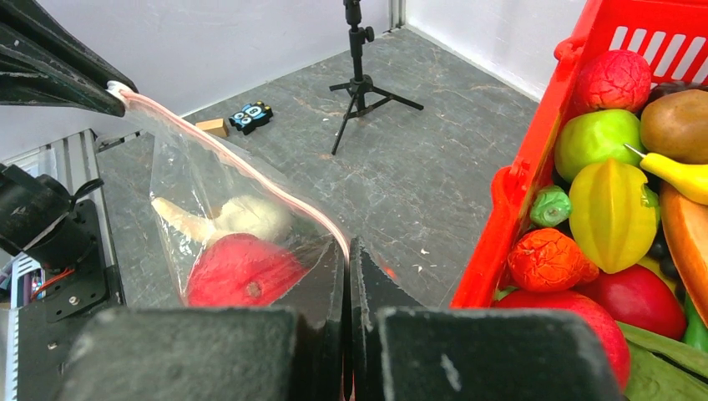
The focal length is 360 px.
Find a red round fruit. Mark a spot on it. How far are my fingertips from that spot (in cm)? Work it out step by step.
Where the fingertips would meet: pixel (348, 242), depth ≈ 15.0 cm
Red round fruit: pixel (613, 85), depth ≈ 34.5 cm
Forward = object depth - fingertip depth = 34.5 - 15.0 = 19.5 cm
Right of the fingertips ≈ 25.4 cm
Down from the fingertips ≈ -12.9 cm
Straight-line distance = sqrt(forward^2 + right^2 + down^2) = sqrt(19.5^2 + 25.4^2 + (-12.9)^2) = 34.5 cm
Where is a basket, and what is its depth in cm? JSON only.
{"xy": [657, 28], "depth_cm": 34.8}
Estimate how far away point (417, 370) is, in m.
0.031
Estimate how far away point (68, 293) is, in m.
0.456
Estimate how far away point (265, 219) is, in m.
0.202
